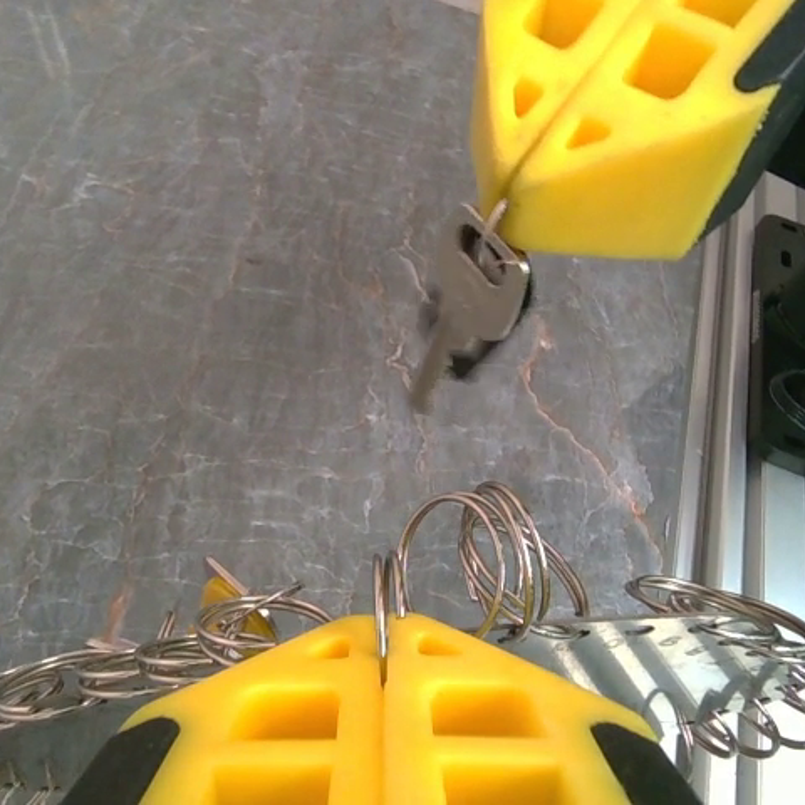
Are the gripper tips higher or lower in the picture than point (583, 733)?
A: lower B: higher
B

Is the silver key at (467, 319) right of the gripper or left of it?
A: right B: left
A

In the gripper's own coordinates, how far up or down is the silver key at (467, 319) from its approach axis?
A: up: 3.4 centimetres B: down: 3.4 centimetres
A

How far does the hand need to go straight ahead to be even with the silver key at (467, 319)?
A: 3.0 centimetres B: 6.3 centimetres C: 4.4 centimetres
C

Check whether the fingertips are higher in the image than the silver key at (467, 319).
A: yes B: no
B

